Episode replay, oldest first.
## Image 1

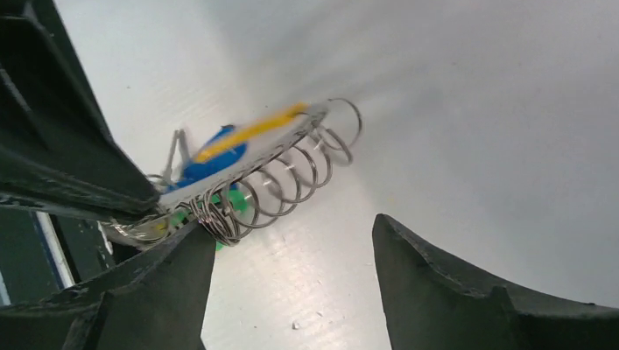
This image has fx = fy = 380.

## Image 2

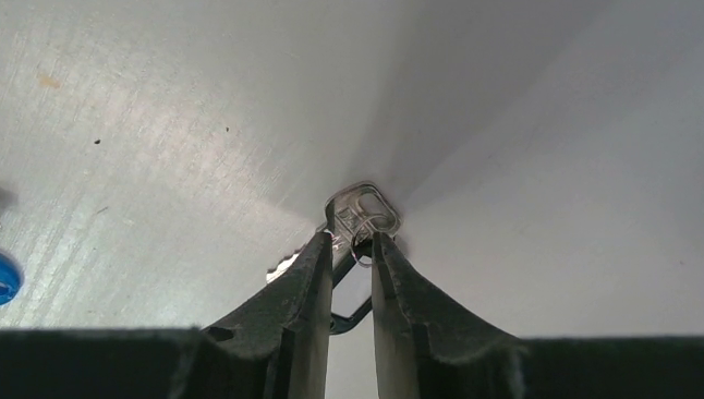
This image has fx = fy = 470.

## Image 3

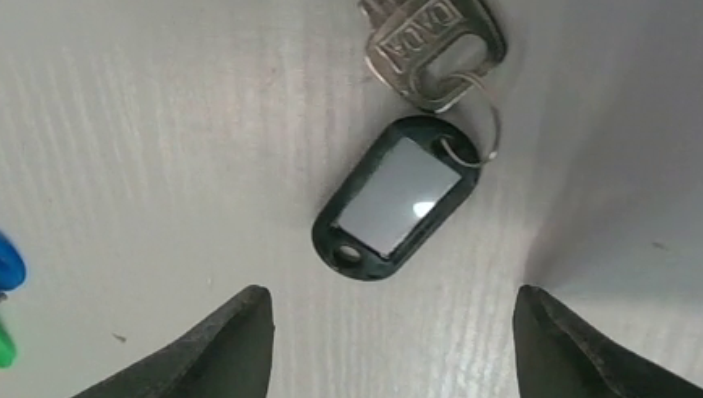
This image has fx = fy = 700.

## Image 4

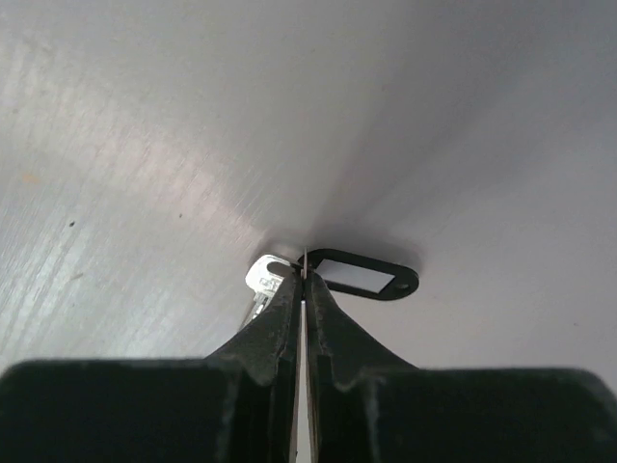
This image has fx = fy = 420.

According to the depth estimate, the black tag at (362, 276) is 15.9 cm from the camera.
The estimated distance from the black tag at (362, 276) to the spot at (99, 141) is 10.1 cm.
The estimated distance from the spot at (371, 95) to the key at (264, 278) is 7.5 cm.
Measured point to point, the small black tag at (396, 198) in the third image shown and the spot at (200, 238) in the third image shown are 5.7 cm apart.
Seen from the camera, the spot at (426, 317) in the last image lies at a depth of 17.7 cm.
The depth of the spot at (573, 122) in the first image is 19.6 cm.
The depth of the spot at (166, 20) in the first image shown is 27.3 cm.
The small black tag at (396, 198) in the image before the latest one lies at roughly 14.5 cm from the camera.
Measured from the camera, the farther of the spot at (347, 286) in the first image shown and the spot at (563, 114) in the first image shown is the spot at (347, 286) in the first image shown.
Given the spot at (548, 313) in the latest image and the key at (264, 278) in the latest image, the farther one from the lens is the spot at (548, 313) in the latest image.
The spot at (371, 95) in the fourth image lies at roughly 12.1 cm from the camera.
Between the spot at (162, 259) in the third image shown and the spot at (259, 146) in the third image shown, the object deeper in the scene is the spot at (162, 259) in the third image shown.
